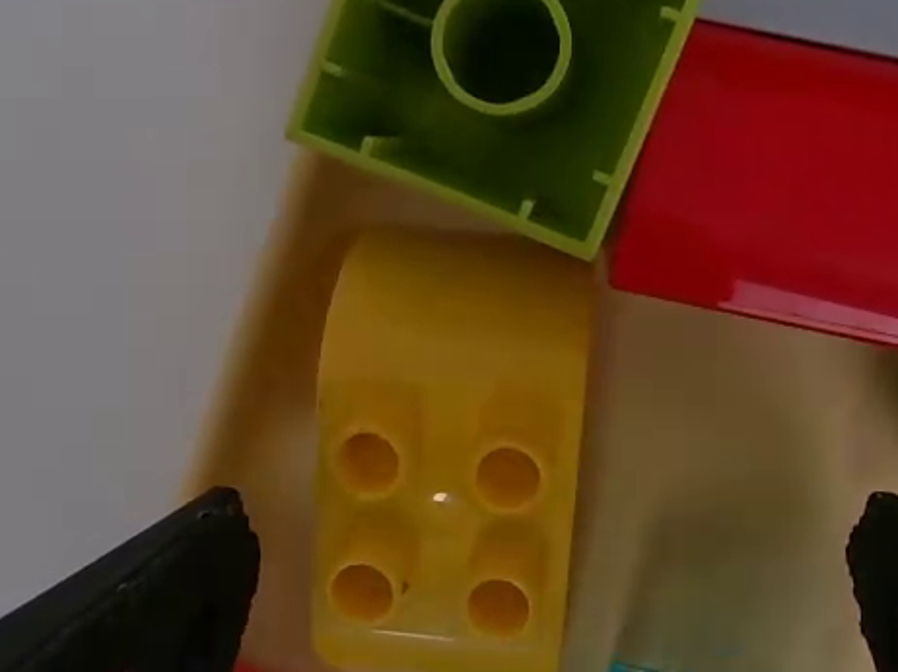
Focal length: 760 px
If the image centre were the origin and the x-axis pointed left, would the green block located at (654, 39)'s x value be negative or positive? negative
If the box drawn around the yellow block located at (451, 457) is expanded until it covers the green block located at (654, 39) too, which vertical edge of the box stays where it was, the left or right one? left
